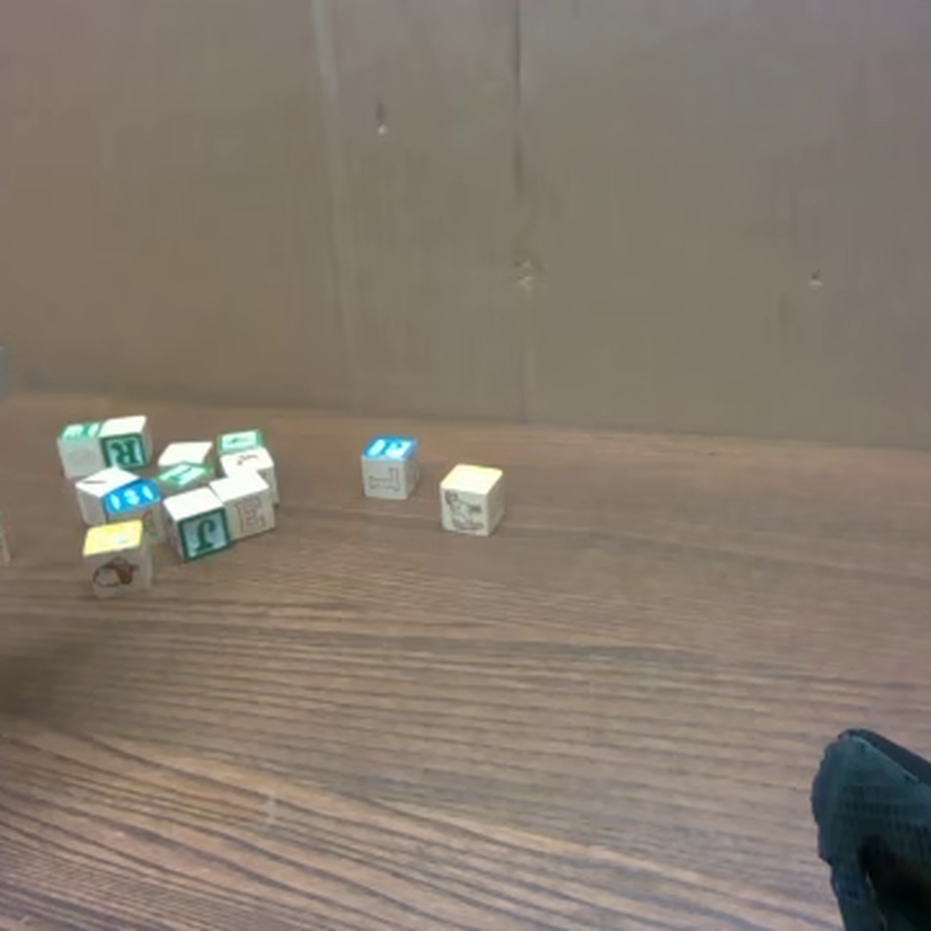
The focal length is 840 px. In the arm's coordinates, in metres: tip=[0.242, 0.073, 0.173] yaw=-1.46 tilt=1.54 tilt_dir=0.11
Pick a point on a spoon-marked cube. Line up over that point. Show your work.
Spoon-marked cube: at (117, 541)
Spot straight below the gripper: below the picture
Error right in the picture: about -0.179 m
Error up in the picture: about 0.329 m
Picture right, in the arm's axes = (cos(yaw), sin(yaw)) = (cos(-1.46), sin(-1.46)) = (0.111, -0.994)
Picture up, in the arm's axes = (-sin(yaw), cos(yaw)) = (0.994, 0.111)
Move = error right * picture right + error up * picture up = -0.179 * (0.111, -0.994) + 0.329 * (0.994, 0.111) = (0.307, 0.214) m
Target = tip + move = (0.242, 0.073) + (0.307, 0.214) = (0.549, 0.287) m
Distance to move = sqrt(0.307^2 + 0.214^2) = 0.374 m
Lined up already (within 0.02 m)? 0.374 >= 0.02, so no
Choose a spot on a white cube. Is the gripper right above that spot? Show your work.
White cube: at (244, 490)
Spot straight below the gripper: below the picture
Error right in the picture: about -0.118 m
Error up in the picture: about 0.382 m
Picture right, in the arm's axes = (cos(yaw), sin(yaw)) = (cos(-1.46), sin(-1.46)) = (0.111, -0.994)
Picture up, in the arm's axes = (-sin(yaw), cos(yaw)) = (0.994, 0.111)
Move = error right * picture right + error up * picture up = -0.118 * (0.111, -0.994) + 0.382 * (0.994, 0.111) = (0.367, 0.160) m
Target = tip + move = (0.242, 0.073) + (0.367, 0.160) = (0.609, 0.233) m
Distance to move = sqrt(0.367^2 + 0.160^2) = 0.400 m
Lined up (within 0.02 m)? 0.400 >= 0.02, so no
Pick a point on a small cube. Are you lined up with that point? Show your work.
Small cube: at (471, 487)
Spot straight below the gripper: below the picture
Error right in the picture: about 0.020 m
Error up in the picture: about 0.366 m
Picture right, in the arm's axes = (cos(yaw), sin(yaw)) = (cos(-1.46), sin(-1.46)) = (0.111, -0.994)
Picture up, in the arm's axes = (-sin(yaw), cos(yaw)) = (0.994, 0.111)
Move = error right * picture right + error up * picture up = 0.020 * (0.111, -0.994) + 0.366 * (0.994, 0.111) = (0.366, 0.021) m
Target = tip + move = (0.242, 0.073) + (0.366, 0.021) = (0.608, 0.094) m
Distance to move = sqrt(0.366^2 + 0.021^2) = 0.367 m
Lined up (within 0.02 m)? 0.367 >= 0.02, so no
